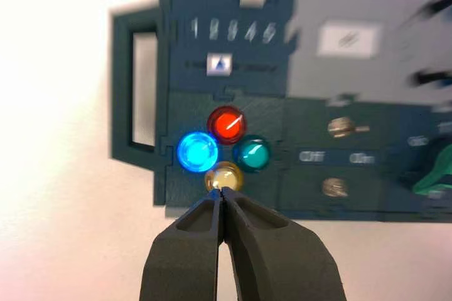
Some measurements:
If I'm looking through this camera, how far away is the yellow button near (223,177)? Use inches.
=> Approx. 9.2 inches.
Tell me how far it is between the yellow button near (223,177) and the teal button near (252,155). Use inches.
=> Approx. 1.2 inches.
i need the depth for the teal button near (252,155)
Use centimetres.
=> Approx. 23.1 centimetres.
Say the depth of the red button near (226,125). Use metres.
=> Approx. 0.228 metres.
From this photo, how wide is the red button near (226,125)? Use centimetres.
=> Approx. 3.3 centimetres.
